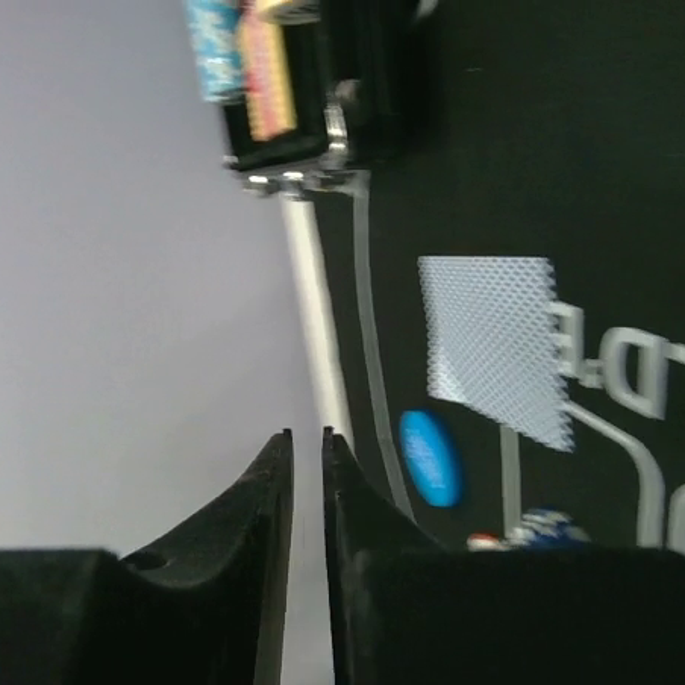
From the hand's current position, the blue button @ <428, 453> is to the right.
Moving straight along its axis, the tool tip reaches the level of the blue button @ <428, 453> after 3.1 inches.
